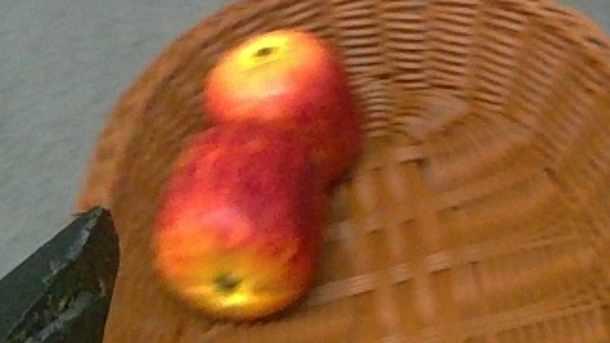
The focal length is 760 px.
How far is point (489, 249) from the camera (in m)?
0.29
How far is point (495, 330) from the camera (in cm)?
26.3
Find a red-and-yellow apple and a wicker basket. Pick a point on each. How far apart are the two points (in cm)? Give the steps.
Red-and-yellow apple: pixel (237, 224), depth ≈ 24.5 cm
Wicker basket: pixel (520, 324), depth ≈ 26.4 cm
Offset in the image plane ≈ 10.3 cm
Depth offset = 26.4 − 24.5 = 1.9 cm
Total distance = √(offset in the image plane² + depth offset²) = √(10.3² + 1.9²) = 10.5 cm
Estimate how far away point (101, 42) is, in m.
0.42
